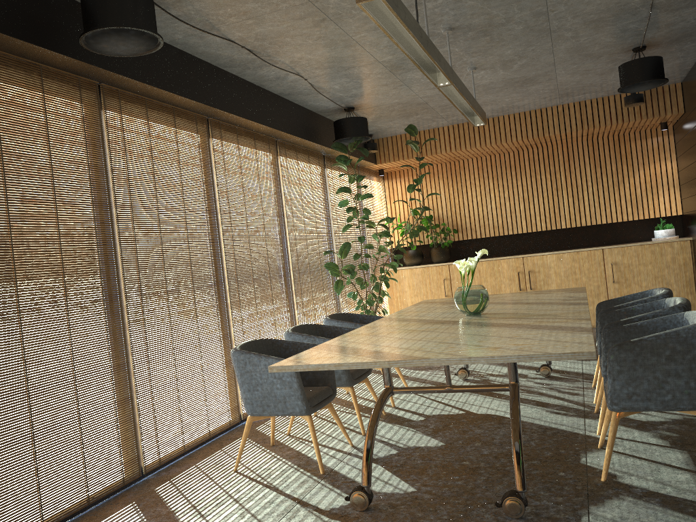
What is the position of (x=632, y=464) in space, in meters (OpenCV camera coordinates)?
(1.82, 1.31, 3.87)

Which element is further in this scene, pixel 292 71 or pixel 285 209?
pixel 285 209

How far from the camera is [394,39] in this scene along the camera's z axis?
12.8 feet

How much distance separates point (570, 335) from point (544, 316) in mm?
997

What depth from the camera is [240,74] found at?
610 cm

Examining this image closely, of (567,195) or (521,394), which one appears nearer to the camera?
(521,394)

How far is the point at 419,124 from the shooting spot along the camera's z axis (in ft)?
31.0

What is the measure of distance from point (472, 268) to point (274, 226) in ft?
9.27

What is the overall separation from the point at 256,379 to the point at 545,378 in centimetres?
347

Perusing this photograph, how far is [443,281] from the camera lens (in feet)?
33.9

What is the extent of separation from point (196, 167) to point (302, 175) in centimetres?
239

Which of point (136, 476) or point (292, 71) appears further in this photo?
point (292, 71)

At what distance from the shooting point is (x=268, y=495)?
4033 mm

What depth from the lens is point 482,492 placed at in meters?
3.69

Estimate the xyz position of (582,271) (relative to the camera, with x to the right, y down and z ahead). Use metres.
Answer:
(3.74, 0.17, 9.63)

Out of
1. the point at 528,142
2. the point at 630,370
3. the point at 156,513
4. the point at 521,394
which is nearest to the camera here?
the point at 630,370

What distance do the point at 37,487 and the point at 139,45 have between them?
288cm

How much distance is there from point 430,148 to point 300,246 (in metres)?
3.40

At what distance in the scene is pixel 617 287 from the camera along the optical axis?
9457 millimetres

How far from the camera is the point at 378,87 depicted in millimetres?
7119

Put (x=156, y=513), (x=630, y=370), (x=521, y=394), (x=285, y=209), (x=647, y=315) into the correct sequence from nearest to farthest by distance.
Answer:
(x=630, y=370)
(x=156, y=513)
(x=647, y=315)
(x=521, y=394)
(x=285, y=209)

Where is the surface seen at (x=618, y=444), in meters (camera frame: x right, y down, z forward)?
(1.91, 1.30, 4.26)

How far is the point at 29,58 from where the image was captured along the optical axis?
13.1 feet
